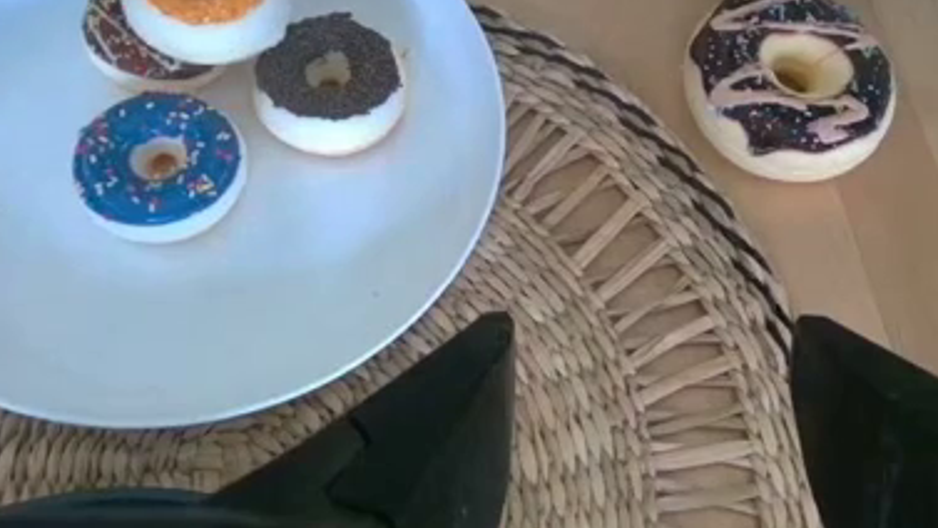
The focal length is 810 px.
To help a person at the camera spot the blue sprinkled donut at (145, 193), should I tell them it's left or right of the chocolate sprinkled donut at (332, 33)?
left
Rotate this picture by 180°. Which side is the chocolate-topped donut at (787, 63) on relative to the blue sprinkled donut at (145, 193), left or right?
left
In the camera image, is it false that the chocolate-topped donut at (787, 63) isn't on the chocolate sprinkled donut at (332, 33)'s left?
no
